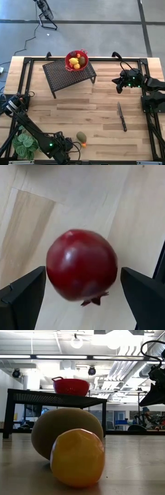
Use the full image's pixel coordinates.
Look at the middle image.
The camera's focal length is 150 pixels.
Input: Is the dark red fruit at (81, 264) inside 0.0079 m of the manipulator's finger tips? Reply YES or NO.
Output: NO
